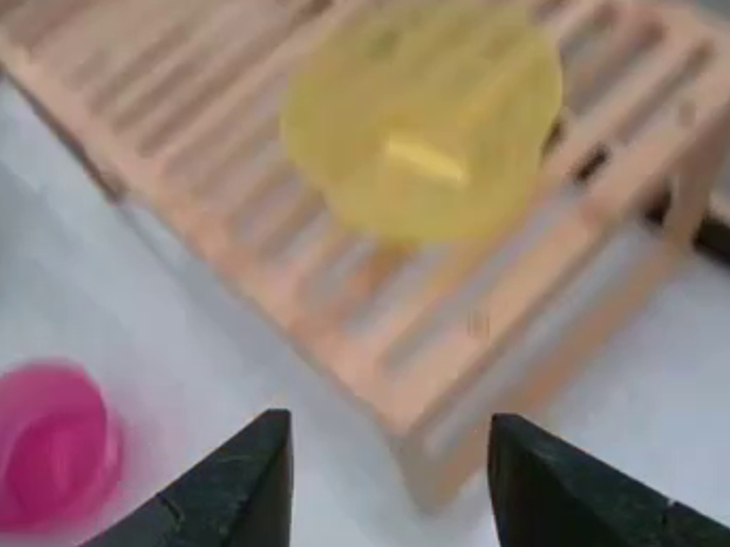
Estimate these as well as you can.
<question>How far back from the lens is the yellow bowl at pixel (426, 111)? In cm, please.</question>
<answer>31.2 cm</answer>
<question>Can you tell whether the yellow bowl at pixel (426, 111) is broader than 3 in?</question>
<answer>yes</answer>
